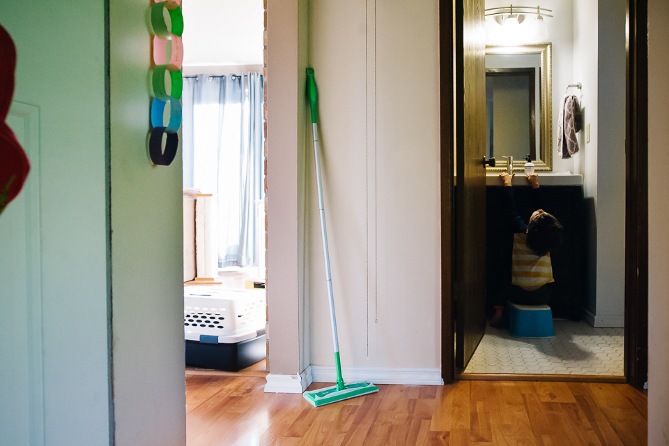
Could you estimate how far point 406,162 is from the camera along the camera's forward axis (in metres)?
2.09

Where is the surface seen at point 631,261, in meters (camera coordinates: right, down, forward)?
(1.22, 0.16, 2.04)

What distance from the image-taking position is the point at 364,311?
6.95 feet

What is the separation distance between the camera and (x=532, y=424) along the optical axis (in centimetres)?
164

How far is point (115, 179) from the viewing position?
0.84 m

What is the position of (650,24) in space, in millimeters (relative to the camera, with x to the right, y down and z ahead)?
(787, -494, 1234)

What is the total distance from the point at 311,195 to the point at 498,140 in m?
1.85

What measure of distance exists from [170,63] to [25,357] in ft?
2.00

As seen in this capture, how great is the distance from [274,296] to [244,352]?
17.5 inches

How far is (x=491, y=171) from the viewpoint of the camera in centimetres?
341

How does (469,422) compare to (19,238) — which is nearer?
(19,238)

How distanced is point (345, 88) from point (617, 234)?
6.45 ft

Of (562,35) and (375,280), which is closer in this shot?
(375,280)

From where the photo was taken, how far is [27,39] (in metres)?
0.66

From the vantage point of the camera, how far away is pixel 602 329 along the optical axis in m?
2.98

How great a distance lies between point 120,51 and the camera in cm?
86

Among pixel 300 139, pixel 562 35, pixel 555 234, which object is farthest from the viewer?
pixel 562 35

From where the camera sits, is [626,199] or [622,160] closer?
[626,199]

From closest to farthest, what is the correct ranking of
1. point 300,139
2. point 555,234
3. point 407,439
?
1. point 407,439
2. point 300,139
3. point 555,234

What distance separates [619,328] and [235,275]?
11.3ft

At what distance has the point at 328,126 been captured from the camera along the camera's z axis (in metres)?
2.14

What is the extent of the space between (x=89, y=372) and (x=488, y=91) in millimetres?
3266

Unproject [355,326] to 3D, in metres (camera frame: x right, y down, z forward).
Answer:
(0.09, 0.45, 2.12)
